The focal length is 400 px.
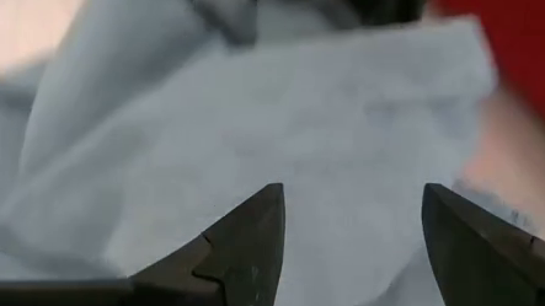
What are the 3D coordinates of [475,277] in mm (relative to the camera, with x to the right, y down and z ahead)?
(39, 24, 74)

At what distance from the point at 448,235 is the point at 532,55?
42.1 centimetres

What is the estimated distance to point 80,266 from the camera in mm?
269

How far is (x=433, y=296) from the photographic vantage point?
0.30 meters

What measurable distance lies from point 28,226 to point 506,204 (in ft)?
1.29

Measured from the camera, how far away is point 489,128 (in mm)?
414

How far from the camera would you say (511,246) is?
67mm

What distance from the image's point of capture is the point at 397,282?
0.983ft

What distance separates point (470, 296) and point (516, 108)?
440 mm

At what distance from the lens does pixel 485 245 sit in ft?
0.23

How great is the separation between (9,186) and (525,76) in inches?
19.55

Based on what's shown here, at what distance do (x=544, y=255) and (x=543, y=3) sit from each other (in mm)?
423

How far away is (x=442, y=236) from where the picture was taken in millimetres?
91

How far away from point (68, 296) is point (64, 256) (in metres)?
0.27

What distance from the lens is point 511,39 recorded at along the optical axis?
0.42 meters

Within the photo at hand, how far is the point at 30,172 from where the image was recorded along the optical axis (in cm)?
28.6

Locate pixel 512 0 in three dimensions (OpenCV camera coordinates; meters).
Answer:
(0.262, -0.167, 0.402)

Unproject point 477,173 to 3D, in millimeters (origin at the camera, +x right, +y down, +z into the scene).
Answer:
(206, 21, 381)
